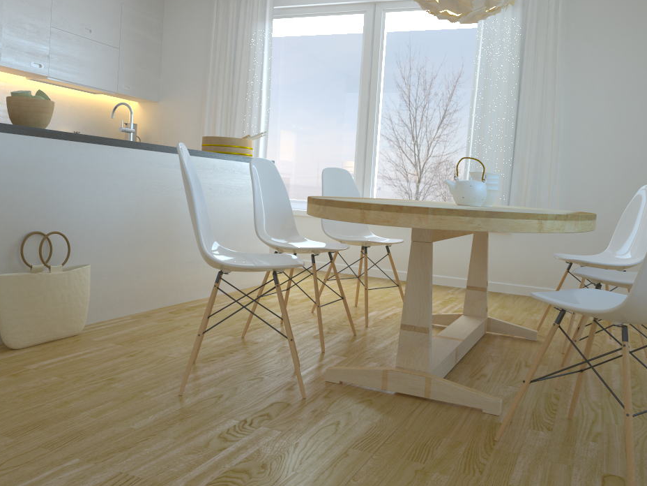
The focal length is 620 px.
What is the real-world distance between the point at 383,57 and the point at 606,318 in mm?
4222

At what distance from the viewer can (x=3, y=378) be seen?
2290mm

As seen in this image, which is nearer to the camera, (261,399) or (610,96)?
(261,399)

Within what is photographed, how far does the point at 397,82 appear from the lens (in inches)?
215

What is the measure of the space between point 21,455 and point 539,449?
1.50 meters

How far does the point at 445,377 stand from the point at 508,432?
583 millimetres

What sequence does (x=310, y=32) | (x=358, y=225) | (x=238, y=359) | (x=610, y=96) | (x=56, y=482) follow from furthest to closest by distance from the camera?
(x=310, y=32), (x=610, y=96), (x=358, y=225), (x=238, y=359), (x=56, y=482)

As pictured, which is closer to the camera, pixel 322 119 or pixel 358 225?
pixel 358 225

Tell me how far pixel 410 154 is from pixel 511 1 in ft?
8.69

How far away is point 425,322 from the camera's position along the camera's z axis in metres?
2.33

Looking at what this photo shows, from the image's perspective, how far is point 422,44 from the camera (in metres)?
5.34

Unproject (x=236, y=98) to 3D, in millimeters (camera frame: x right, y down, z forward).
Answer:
(-842, -1396, 5940)

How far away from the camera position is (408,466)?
1758 millimetres

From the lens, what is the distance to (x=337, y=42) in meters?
5.66

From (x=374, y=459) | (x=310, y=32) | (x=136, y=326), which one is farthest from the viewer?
(x=310, y=32)

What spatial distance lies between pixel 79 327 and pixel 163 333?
15.3 inches

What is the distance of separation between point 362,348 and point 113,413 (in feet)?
4.31

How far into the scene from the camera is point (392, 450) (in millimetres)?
1859

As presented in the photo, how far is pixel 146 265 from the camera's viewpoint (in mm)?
3522

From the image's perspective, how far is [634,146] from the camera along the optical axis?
15.1 feet

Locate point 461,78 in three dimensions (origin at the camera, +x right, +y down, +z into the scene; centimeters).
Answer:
(118, -141, 521)

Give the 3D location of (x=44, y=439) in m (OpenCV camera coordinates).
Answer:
(-0.79, 0.56, 1.80)

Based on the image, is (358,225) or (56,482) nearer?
(56,482)
